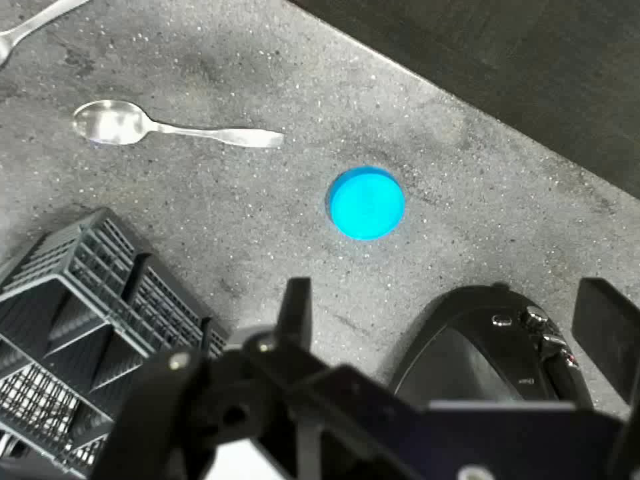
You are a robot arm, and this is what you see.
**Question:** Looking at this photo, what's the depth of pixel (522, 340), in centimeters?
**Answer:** Roughly 47.6 cm.

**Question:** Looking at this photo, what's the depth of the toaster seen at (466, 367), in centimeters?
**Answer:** Roughly 49.4 cm.

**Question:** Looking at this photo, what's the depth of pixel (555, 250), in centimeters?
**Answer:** Roughly 53.4 cm.

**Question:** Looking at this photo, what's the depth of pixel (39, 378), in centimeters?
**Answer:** Roughly 49.3 cm.

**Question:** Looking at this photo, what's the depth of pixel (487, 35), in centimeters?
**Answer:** Roughly 135.3 cm.

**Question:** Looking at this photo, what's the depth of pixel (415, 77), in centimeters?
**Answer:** Roughly 42.8 cm.

